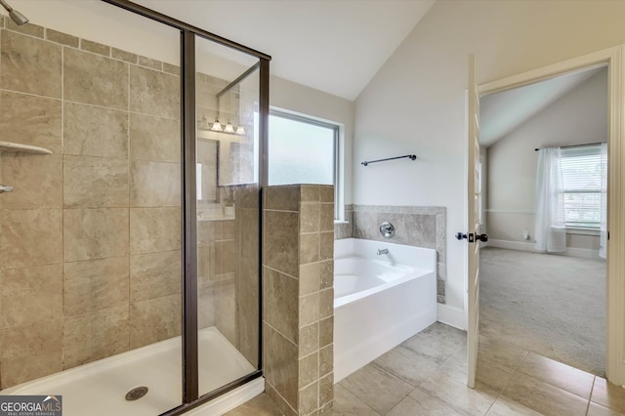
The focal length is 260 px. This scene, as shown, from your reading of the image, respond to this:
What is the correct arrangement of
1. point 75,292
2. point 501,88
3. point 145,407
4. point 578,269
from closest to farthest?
point 145,407 < point 75,292 < point 501,88 < point 578,269

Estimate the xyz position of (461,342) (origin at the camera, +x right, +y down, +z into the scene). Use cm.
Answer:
(119, 107, 207)

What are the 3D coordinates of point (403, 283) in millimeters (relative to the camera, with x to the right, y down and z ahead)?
(738, 612, 2102)

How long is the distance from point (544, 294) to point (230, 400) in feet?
11.9

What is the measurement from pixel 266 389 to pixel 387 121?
103 inches

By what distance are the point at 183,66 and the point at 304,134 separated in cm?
167

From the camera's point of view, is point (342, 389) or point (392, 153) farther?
point (392, 153)

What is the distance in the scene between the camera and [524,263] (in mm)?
4547

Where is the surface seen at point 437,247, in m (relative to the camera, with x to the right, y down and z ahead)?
(1.17, 0.37, 2.44)

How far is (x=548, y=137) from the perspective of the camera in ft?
16.6

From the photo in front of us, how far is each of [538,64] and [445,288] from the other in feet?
6.17

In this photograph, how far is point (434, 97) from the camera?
242 centimetres

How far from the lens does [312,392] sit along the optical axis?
1356mm

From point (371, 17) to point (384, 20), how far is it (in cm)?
15

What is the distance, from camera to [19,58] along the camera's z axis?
4.79ft

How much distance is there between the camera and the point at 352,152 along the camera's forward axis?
3.21 meters

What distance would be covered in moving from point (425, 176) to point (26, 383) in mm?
3195

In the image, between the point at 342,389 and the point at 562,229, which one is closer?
the point at 342,389

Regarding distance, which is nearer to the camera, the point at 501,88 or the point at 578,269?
the point at 501,88

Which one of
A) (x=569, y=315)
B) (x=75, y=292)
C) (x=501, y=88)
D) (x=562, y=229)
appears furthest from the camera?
(x=562, y=229)

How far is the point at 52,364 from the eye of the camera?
1.58 m

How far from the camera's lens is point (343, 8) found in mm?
2178

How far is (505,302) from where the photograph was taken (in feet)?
9.52
